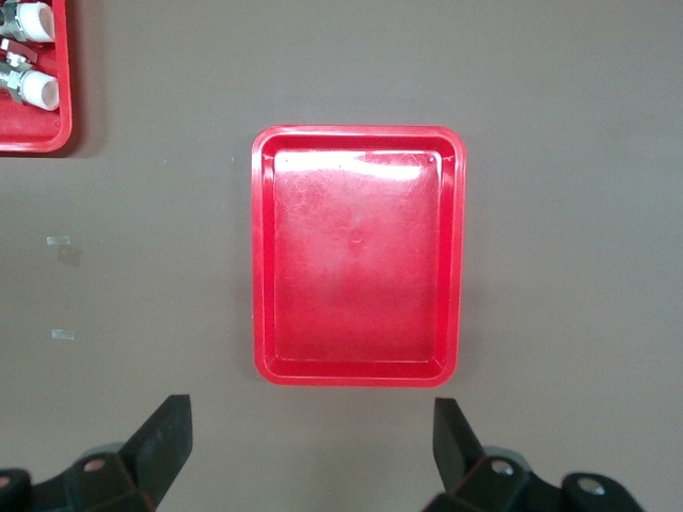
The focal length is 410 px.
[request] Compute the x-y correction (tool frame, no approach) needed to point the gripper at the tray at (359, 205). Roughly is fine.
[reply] right: 3 cm and up: 8 cm
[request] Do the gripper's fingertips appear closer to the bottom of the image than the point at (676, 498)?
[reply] no
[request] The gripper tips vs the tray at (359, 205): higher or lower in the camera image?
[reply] lower
